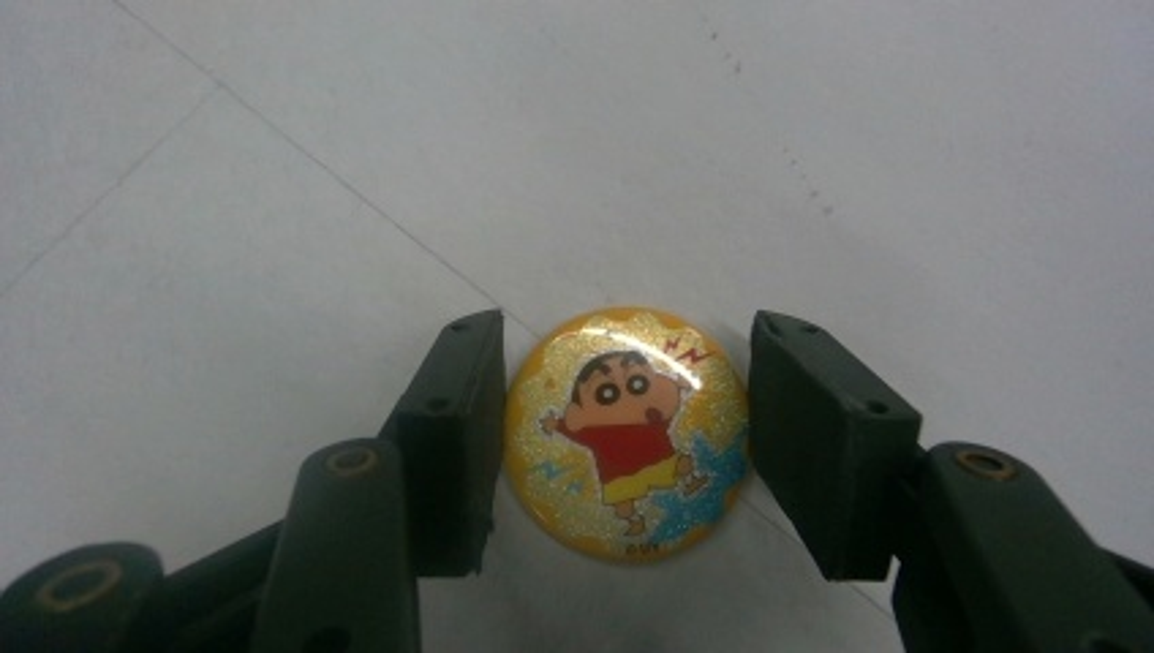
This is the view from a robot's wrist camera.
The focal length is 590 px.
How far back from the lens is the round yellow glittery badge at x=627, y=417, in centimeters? About 8.8 centimeters.
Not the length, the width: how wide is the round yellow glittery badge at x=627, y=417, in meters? About 0.036 meters.
